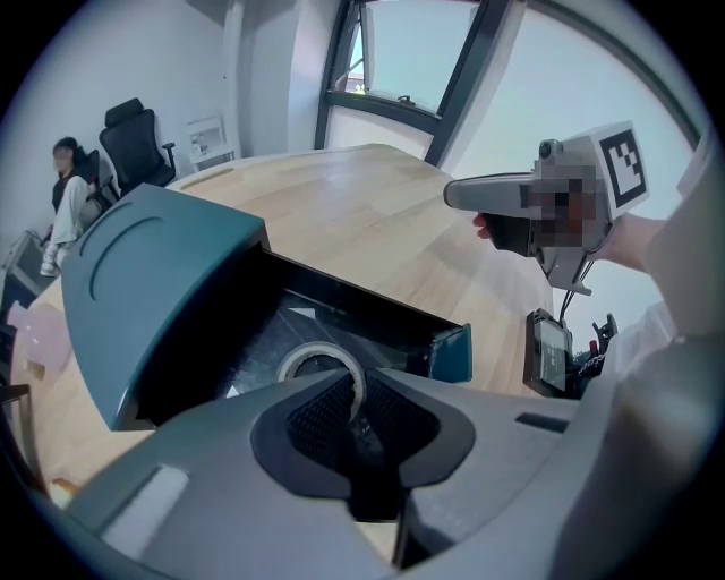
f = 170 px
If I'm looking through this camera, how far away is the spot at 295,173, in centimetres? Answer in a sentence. It's about 29.2 cm away.
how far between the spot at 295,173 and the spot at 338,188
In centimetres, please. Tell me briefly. Approximately 10.1 cm.
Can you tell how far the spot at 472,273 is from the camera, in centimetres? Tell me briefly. Close to 23.4 cm.
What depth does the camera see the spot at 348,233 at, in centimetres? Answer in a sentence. The depth is 22.0 cm.
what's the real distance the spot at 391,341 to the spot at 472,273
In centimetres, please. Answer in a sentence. They're about 18.2 cm apart.
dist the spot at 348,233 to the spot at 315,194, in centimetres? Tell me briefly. Approximately 11.1 cm.
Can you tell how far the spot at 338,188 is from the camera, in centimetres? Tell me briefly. Depth: 28.5 cm.
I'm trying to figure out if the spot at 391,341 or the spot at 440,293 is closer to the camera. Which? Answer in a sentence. That would be the spot at 391,341.
